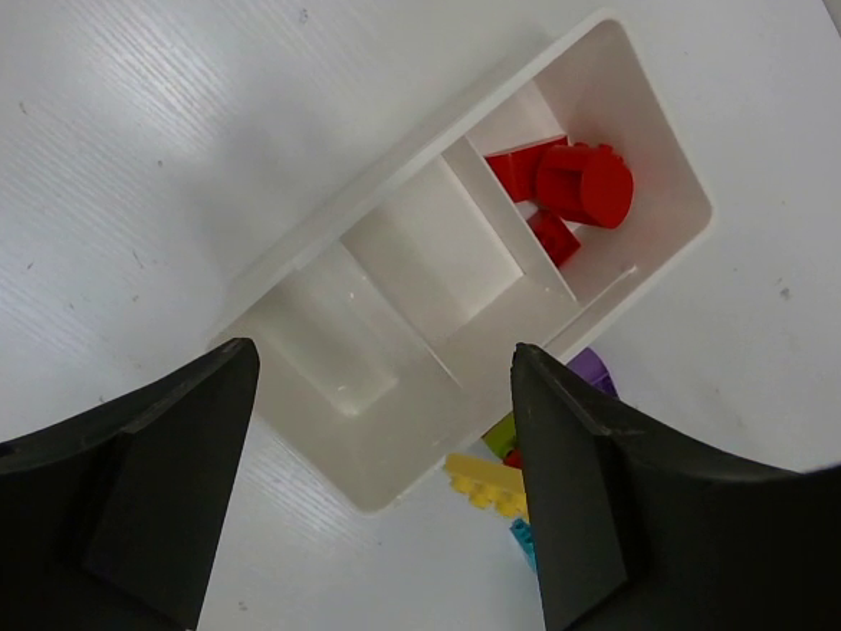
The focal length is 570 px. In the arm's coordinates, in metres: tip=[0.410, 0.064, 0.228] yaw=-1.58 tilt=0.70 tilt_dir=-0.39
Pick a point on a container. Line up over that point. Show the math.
Container: at (414, 250)
Where the gripper would land: (299, 251)
Error right in the image ≈ 0.080 m
Error up in the image ≈ -0.011 m
Image right, in the arm's axes = (cos(yaw), sin(yaw)) = (cos(-1.58), sin(-1.58)) = (-0.009, -1.000)
Image up, in the arm's axes = (-sin(yaw), cos(yaw)) = (1.000, -0.009)
Move = error right * image right + error up * image up = 0.080 * (-0.009, -1.000) + (-0.011) * (1.000, -0.009) = (-0.012, -0.080) m
New position = tip + move = (0.410, 0.064) + (-0.012, -0.080) = (0.398, -0.016) m
Length of the move = sqrt((-0.012)^2 + (-0.080)^2) = 0.081 m
Lined up before moving (within 0.02 m)? 0.081 >= 0.02, so no
